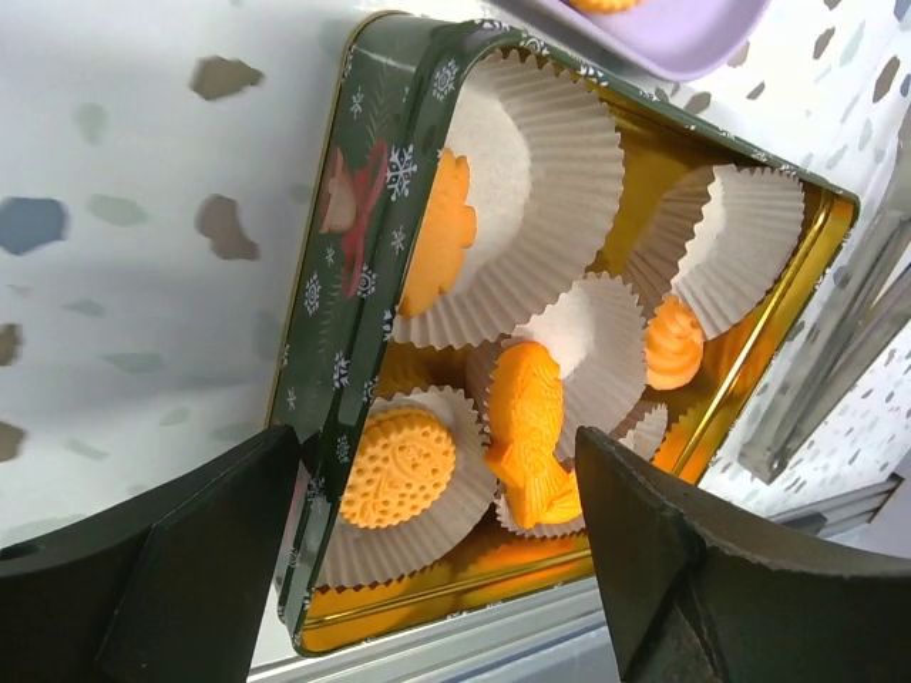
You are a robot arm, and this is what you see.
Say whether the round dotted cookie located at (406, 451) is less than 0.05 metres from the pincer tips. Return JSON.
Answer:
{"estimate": true}
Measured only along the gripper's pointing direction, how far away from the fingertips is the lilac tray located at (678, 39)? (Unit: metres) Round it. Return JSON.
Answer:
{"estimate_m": 0.11}
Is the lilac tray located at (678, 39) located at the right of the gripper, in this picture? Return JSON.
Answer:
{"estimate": true}
